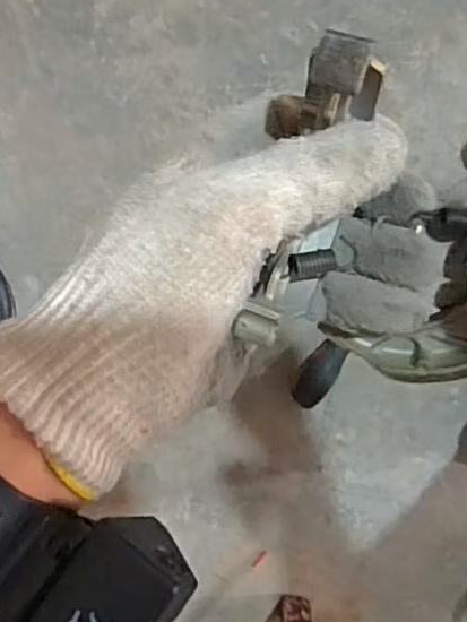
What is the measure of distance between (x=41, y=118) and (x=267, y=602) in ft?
1.909

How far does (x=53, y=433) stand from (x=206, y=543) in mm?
611

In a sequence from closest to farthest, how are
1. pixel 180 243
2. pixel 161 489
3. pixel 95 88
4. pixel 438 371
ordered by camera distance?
pixel 180 243 → pixel 438 371 → pixel 95 88 → pixel 161 489

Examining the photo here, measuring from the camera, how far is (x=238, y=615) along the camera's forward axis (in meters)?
0.805

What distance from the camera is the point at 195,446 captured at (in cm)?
75.7

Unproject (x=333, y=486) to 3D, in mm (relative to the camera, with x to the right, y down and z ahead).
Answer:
(104, 186, 771)

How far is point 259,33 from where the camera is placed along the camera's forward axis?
2.130 ft

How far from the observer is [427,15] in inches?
25.53

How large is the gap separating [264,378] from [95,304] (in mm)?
551

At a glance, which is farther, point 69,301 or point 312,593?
point 312,593

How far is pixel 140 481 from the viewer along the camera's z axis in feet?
2.479

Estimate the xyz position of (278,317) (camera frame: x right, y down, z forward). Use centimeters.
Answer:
(1.4, 0.2, 22.3)

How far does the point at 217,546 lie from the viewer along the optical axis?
0.777 meters

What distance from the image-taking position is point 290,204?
20.3 cm

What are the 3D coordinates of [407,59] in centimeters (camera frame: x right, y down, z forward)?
(17.1, -24.9, 66.7)

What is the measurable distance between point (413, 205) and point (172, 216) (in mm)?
100

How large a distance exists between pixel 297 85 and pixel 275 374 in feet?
0.985

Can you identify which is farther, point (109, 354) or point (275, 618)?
point (275, 618)

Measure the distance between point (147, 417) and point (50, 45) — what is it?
0.542 meters

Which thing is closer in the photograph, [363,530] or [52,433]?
[52,433]

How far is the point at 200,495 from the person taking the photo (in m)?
0.766

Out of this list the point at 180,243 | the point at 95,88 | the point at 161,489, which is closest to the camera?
the point at 180,243

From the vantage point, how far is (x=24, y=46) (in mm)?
641
